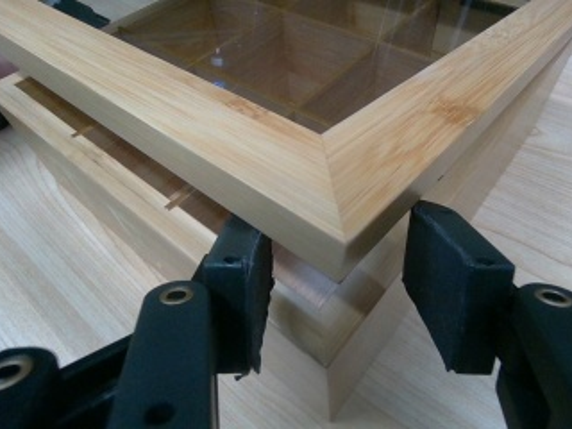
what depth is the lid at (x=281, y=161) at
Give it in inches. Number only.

3.4

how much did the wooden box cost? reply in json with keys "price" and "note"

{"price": null, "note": "can't tell the price from a photo"}

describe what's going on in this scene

a light wooden box with a clear window in its top and compartments inside sits on a pale wood-grain surface. its top is raised a bit, leaving a gap above the base. two black gripper fingers are positioned on either side of the near corner.

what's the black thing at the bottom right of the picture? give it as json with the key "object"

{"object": "gripper finger"}

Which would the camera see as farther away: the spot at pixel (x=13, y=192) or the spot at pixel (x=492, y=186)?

spot at pixel (x=13, y=192)

